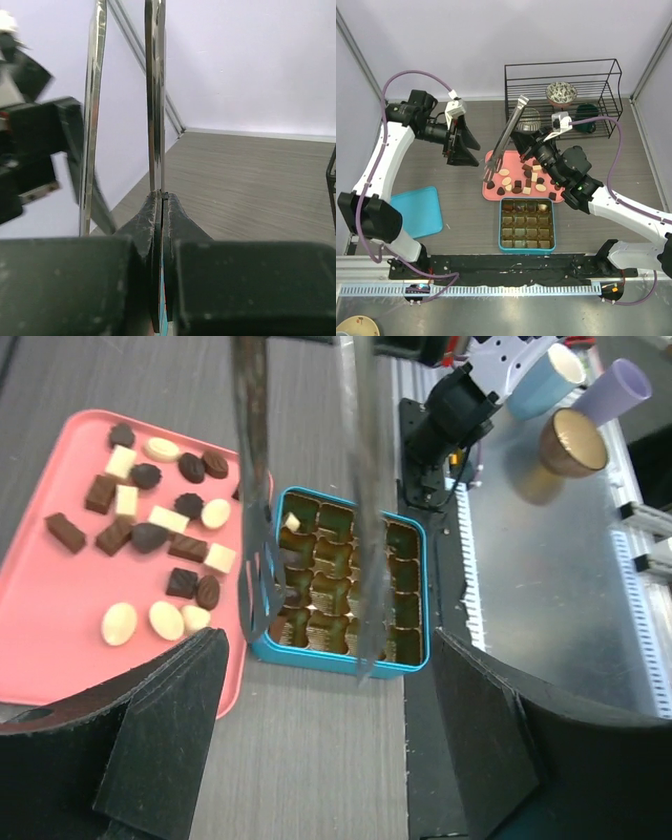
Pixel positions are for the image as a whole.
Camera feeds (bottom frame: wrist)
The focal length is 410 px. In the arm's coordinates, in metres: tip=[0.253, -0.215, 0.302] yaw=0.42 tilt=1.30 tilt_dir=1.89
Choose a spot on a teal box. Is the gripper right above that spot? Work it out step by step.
Teal box: at (315, 660)
Where the gripper would land: (226, 720)
Error right in the picture ≈ 0.077 m
Error up in the picture ≈ 0.057 m
Picture right, in the arm's axes = (cos(yaw), sin(yaw)) = (cos(0.42), sin(0.42)) = (0.913, 0.408)
Picture up, in the arm's axes = (-sin(yaw), cos(yaw)) = (-0.408, 0.913)
Move = error right * picture right + error up * picture up = 0.077 * (0.913, 0.408) + 0.057 * (-0.408, 0.913) = (0.047, 0.083) m
Goal = tip + move = (0.253, -0.215) + (0.047, 0.083) = (0.300, -0.132) m
Length of the move = sqrt(0.047^2 + 0.083^2) = 0.095 m
Lined up (within 0.02 m)? 0.095 >= 0.02, so no
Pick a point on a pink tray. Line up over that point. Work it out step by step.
Pink tray: at (42, 641)
Where the gripper would land: (226, 720)
Error right in the picture ≈ -0.164 m
Error up in the picture ≈ 0.058 m
Picture right, in the arm's axes = (cos(yaw), sin(yaw)) = (cos(0.42), sin(0.42)) = (0.913, 0.408)
Picture up, in the arm's axes = (-sin(yaw), cos(yaw)) = (-0.408, 0.913)
Move = error right * picture right + error up * picture up = -0.164 * (0.913, 0.408) + 0.058 * (-0.408, 0.913) = (-0.173, -0.014) m
Goal = tip + move = (0.253, -0.215) + (-0.173, -0.014) = (0.080, -0.229) m
Length of the move = sqrt((-0.173)^2 + (-0.014)^2) = 0.174 m
Already lined up (within 0.02 m)? 0.174 >= 0.02, so no
